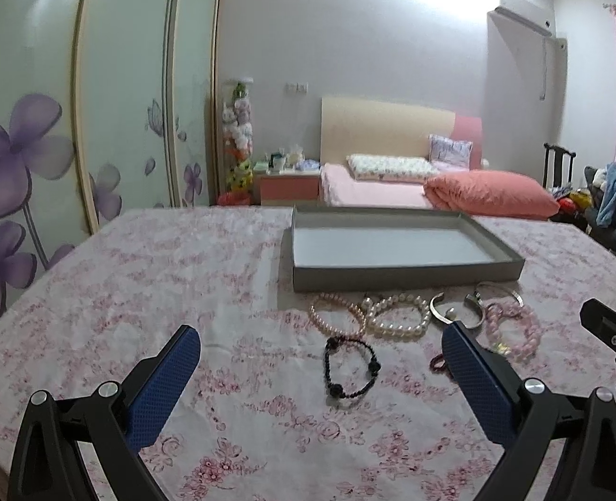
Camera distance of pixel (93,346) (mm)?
~224 millimetres
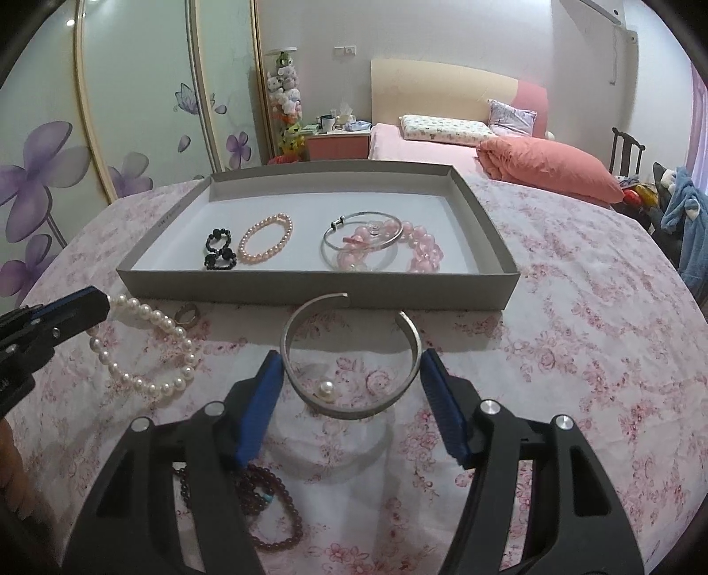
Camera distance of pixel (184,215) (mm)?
~277 millimetres
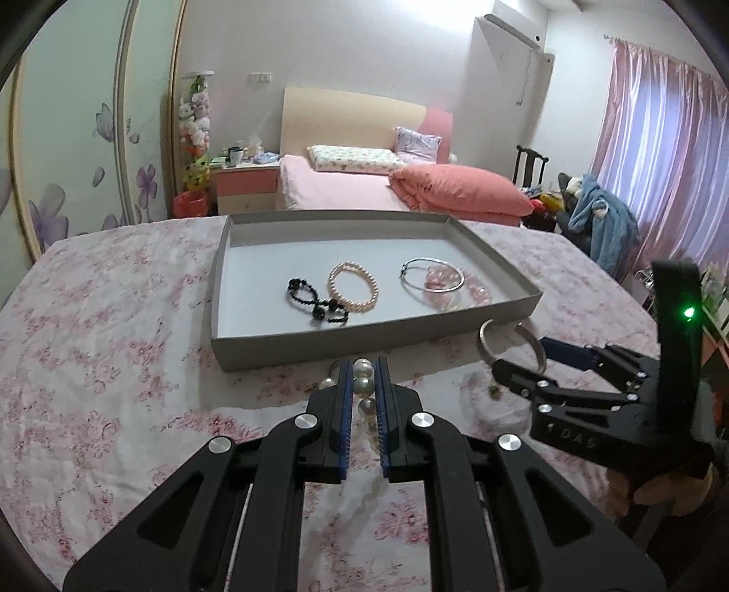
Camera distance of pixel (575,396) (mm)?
~115 millimetres
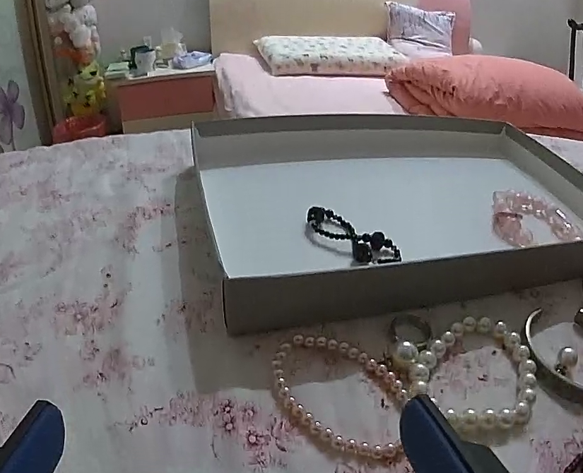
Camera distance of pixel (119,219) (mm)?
~282 millimetres
